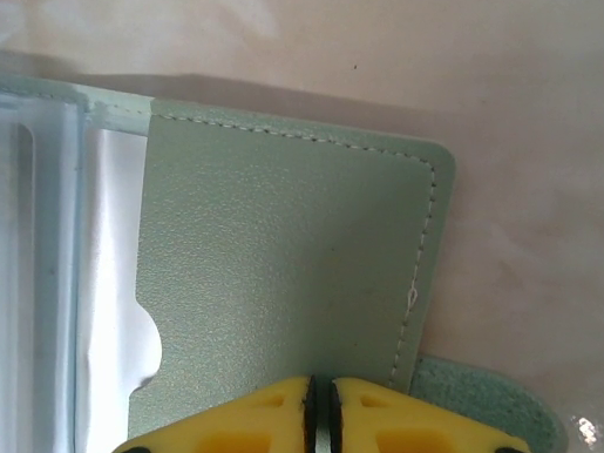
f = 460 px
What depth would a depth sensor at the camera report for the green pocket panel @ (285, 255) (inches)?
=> 3.5 inches
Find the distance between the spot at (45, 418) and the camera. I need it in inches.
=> 4.2 inches
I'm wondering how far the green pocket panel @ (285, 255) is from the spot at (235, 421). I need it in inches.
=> 1.2 inches
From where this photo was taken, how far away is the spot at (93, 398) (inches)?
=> 4.1 inches
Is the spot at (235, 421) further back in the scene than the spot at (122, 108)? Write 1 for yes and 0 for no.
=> 0
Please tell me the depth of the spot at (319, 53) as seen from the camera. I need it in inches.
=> 3.4 inches
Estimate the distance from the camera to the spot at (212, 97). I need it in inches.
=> 3.6 inches
